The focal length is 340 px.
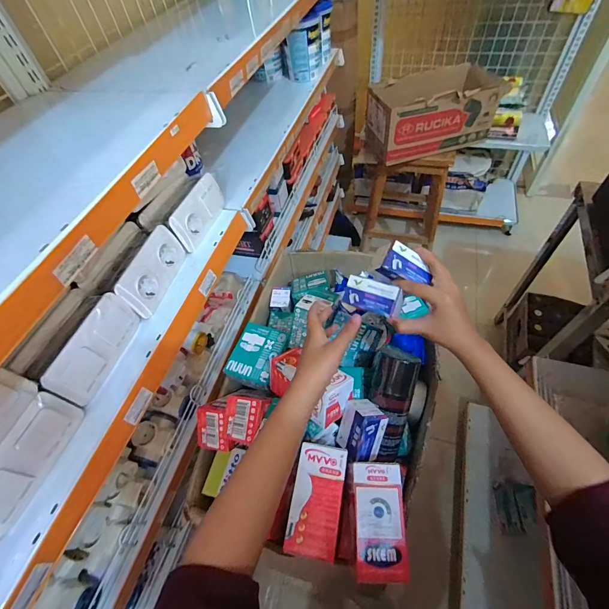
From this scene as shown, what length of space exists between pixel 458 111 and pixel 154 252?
1.248 m

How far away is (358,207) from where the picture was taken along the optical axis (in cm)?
225.7

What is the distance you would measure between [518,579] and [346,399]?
1056 millimetres

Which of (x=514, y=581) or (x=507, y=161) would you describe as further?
(x=507, y=161)

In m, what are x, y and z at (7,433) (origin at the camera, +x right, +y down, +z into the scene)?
(-0.334, 0.144, 0.379)

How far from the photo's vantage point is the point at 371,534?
1.308 ft

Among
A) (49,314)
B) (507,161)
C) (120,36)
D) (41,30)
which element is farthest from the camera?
(507,161)

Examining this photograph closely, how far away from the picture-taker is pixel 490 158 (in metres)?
1.944

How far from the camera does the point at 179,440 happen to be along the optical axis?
662 mm

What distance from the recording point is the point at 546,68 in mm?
1826

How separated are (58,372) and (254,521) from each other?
0.315 m

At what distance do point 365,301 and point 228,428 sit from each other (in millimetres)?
272

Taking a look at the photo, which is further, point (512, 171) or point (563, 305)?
point (512, 171)

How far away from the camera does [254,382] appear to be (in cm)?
56.6

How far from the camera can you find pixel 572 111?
208.4cm

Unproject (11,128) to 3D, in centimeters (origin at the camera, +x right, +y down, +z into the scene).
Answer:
(-51.5, -30.9, 59.3)

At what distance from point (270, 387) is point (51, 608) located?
1.359ft

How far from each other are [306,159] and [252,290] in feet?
1.876

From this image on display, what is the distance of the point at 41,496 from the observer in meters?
0.418

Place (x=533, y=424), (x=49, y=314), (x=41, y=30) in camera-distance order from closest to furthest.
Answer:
(x=533, y=424)
(x=49, y=314)
(x=41, y=30)

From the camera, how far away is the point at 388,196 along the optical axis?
2090mm

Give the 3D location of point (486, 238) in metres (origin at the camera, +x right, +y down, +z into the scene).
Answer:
(1.175, -0.428, 2.178)

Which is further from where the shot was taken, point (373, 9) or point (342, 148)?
point (342, 148)
